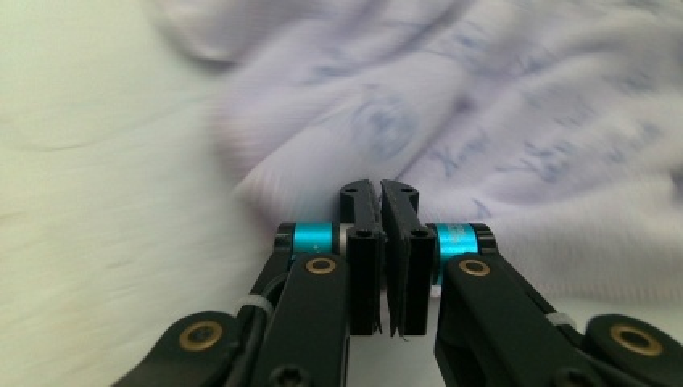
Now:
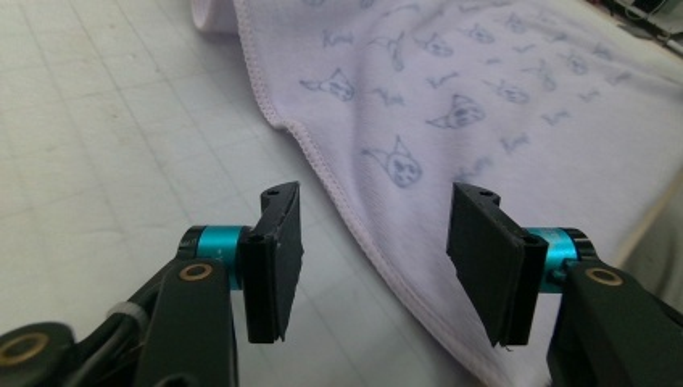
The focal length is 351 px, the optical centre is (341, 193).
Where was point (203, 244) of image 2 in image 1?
on the gripper
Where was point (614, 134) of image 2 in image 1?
out of view
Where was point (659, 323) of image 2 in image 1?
on the gripper
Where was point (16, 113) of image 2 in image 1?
out of view
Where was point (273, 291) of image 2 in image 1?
on the gripper
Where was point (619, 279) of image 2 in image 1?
on the gripper
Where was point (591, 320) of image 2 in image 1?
on the gripper
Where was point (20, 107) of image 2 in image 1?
out of view
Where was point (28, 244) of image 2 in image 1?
out of view
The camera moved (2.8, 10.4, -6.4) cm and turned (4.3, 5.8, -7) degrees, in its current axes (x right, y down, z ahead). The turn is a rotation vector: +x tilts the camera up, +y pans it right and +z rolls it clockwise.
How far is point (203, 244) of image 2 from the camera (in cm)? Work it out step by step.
In image 1: it moves with the camera, so can't triangulate
Depth: about 7.4 cm
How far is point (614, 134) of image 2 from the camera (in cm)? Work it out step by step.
In image 1: out of view, so can't triangulate
Depth: about 23.2 cm
